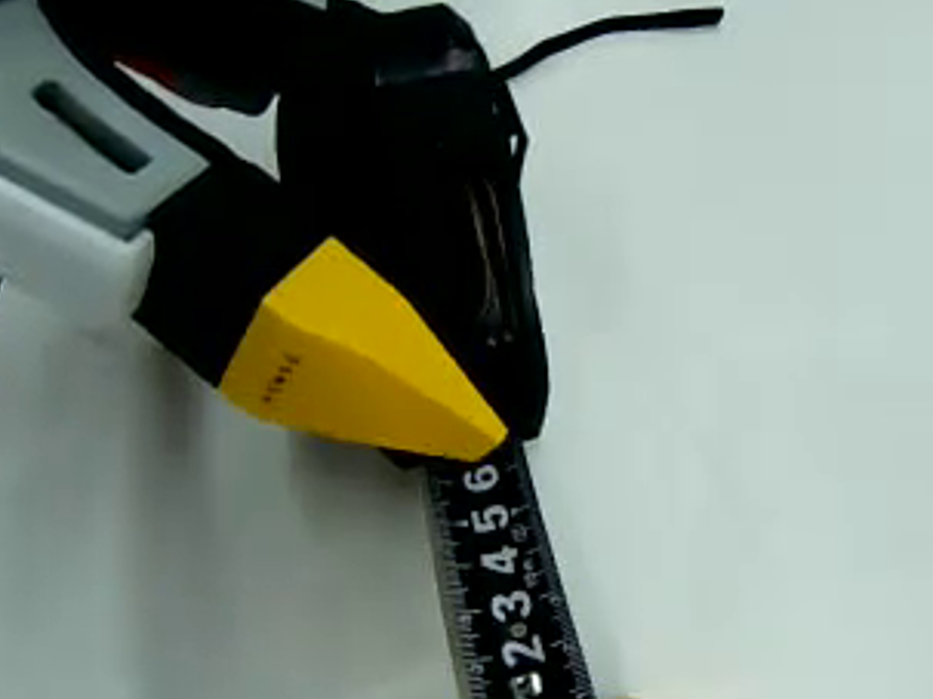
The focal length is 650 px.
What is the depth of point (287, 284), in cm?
9.0
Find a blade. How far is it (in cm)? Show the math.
Pixel: (506, 583)
Edge pixels: (454, 624), (560, 593)
Apparent span = sqrt((560 - 454)**2 + (624 - 593)**2) = 110 px
Real span ~ 2.2 cm
Depth = focal length * real span / apparent span = 650 * 2.2 / 110 = 13.0 cm
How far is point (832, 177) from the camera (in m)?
0.197
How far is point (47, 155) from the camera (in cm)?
7.0
